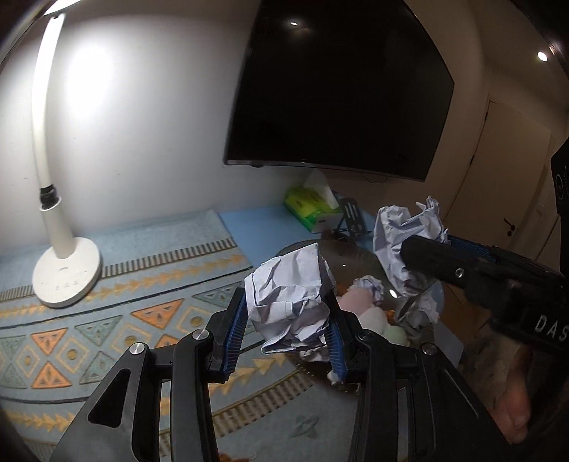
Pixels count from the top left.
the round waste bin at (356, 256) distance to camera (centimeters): 38
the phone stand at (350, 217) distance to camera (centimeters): 47
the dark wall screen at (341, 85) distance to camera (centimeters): 35
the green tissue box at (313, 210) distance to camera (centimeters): 51
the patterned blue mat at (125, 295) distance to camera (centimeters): 25
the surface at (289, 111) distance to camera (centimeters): 33
